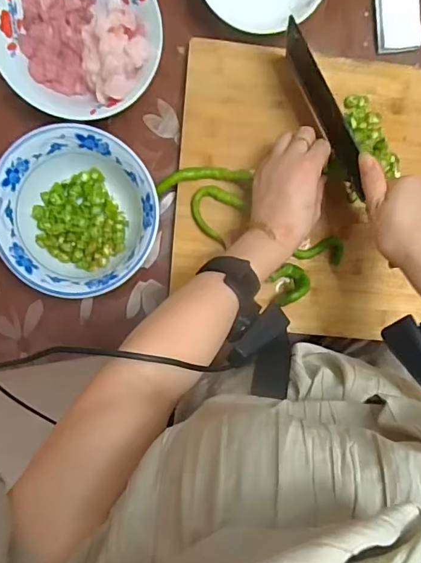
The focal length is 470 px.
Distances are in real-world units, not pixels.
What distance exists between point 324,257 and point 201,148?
195 mm

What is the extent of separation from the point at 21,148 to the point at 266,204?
10.57 inches

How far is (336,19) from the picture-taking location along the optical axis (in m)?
0.593

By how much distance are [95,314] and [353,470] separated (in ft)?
1.437

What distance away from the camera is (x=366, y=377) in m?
0.424

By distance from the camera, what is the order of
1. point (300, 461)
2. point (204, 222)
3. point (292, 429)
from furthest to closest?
point (204, 222)
point (292, 429)
point (300, 461)

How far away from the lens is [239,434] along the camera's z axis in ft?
0.751

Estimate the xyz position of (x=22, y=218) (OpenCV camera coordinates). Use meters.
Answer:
(-0.214, -0.068, 0.553)

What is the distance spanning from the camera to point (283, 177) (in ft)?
1.623

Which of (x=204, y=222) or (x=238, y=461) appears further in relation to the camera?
(x=204, y=222)

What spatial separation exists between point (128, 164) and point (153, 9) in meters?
0.159

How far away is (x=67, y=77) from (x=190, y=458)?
18.91 inches

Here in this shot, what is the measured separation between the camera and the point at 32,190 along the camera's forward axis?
0.557m

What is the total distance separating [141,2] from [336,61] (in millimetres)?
223

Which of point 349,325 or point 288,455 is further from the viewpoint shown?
point 349,325

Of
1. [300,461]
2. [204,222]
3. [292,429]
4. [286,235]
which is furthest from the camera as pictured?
[204,222]

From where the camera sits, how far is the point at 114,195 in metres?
0.569

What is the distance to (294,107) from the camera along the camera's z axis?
57.3cm

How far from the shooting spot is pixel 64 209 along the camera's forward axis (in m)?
0.559

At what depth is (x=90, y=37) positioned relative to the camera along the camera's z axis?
1.790ft

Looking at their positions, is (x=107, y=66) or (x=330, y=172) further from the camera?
(x=330, y=172)

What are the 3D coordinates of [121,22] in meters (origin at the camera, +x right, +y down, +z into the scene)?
(-0.092, -0.267, 0.539)

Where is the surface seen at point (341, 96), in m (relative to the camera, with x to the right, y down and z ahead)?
(0.153, -0.208, 0.575)
